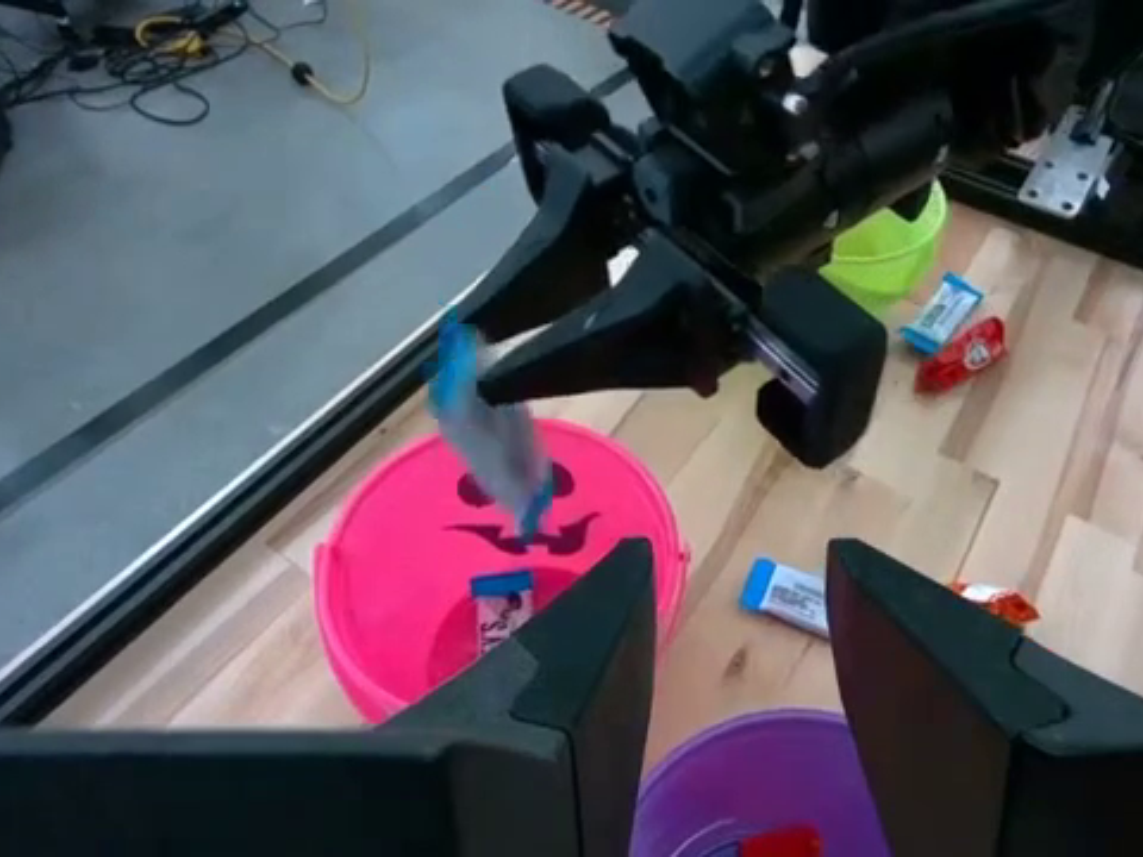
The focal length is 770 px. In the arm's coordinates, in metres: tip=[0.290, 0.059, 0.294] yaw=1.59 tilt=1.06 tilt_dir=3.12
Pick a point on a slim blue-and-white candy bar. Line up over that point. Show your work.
Slim blue-and-white candy bar: at (482, 429)
Where the gripper would land: below the picture
Offset right in the picture ≈ -0.068 m
Offset up in the picture ≈ 0.115 m
Picture right, in the arm's axes = (cos(yaw), sin(yaw)) = (cos(1.59), sin(1.59)) = (-0.019, 1.000)
Picture up, in the arm's axes = (-sin(yaw), cos(yaw)) = (-1.000, -0.019)
Move = offset right × picture right + offset up × picture up = -0.068 × (-0.019, 1.000) + 0.115 × (-1.000, -0.019) = (-0.114, -0.070) m
New position = tip + move = (0.290, 0.059) + (-0.114, -0.070) = (0.176, -0.011) m
Length of the move = √((-0.114)² + (-0.070)²) = 0.134 m
Lined up already (within 0.02 m)? 0.134 ≥ 0.02, so no
